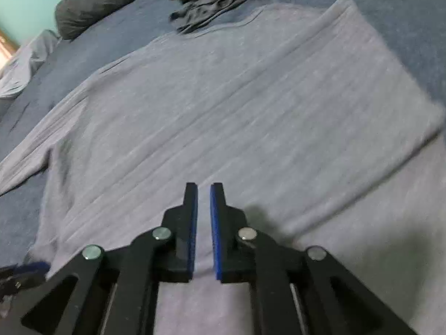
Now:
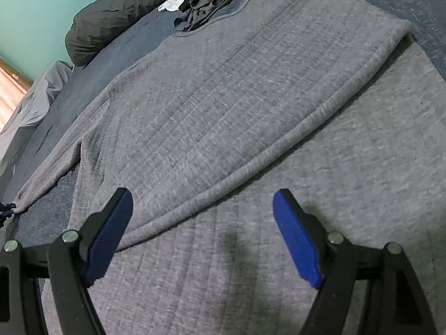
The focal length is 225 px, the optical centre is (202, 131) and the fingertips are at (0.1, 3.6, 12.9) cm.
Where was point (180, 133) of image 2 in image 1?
[159, 182]
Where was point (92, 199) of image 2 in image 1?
[61, 222]
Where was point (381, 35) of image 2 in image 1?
[412, 123]
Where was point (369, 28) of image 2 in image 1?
[399, 106]
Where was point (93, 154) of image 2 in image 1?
[63, 166]
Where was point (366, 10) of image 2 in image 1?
[400, 79]
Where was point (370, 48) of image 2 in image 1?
[396, 139]
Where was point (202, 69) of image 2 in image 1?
[193, 96]
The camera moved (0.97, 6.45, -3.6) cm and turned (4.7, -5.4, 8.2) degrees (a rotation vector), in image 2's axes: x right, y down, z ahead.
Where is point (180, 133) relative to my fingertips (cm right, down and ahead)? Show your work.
Same point in image 1: (159, 182)
Lens distortion: small
With the camera's turn undone = (159, 182) rotated by (-4.7, 5.4, -8.2) degrees = (189, 205)
Parallax in y = 205 - 133 = 72 px
Pixels from centre = 205 - 131 = 74 px
Depth = (focal length * move down - pixels from centre * move ahead) / parallax = (225 * 6.45 - 74 * (-3.6)) / 72 = (1451.25 - (-266.4)) / 72 = 1717.65 / 72 = 23.9 cm
Right of the camera = (x - centre x) * depth / focal length = (180 - 202) * 23.9 / 225 = -2.3 cm
Down from the camera = (y - centre y) * depth / focal length = (133 - 131) * 23.9 / 225 = 0.2 cm
From the fingertips = (right, down, depth) - fingertips = (-2.3, 0.2, 23.9) - (0.1, 3.6, 12.9) = (-2.4, -3.4, 11.0) cm
Is that point where the fingertips would close? no
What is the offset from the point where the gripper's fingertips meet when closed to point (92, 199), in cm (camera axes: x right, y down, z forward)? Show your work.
Same point in image 1: (61, 222)
Lens distortion: too large to triangulate
Depth by eye: about 27.1 cm
Right of the camera: about -15.0 cm
Down from the camera: about 9.3 cm
From the fingertips = (right, down, depth) - fingertips = (-15.0, 9.3, 27.1) - (0.1, 3.6, 12.9) = (-15.1, 5.7, 14.2) cm
Is that point where the fingertips would close? no
